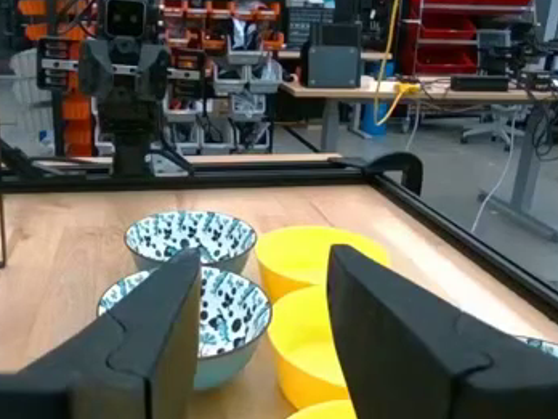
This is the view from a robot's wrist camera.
Which way should I slide the crop box to centre the patterned bowl located at x=169, y=231, right or left?
left
Measuring x from the photo's centre, increasing to the left, is the patterned bowl located at x=169, y=231's horizontal error positive or negative?
positive
